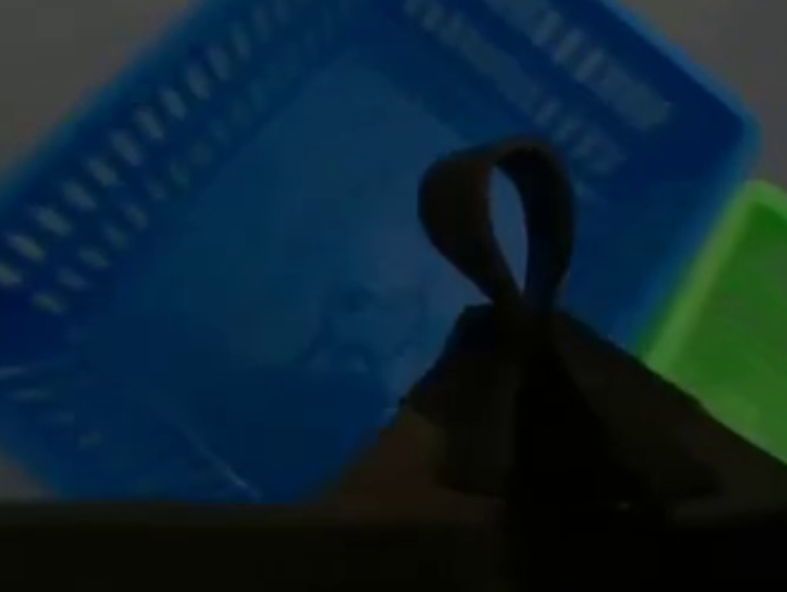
Looking down the gripper's axis, the fingertips are behind the blue basket at (172, 318) by 0.078 m.
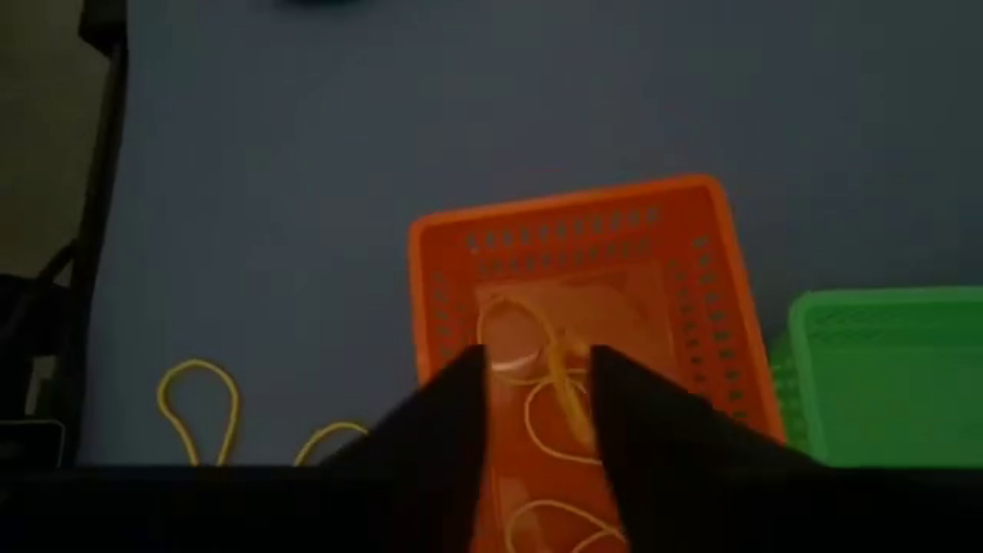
Looking down the gripper's axis, the fingertips are behind the orange basket at (605, 266) by 0.114 m.
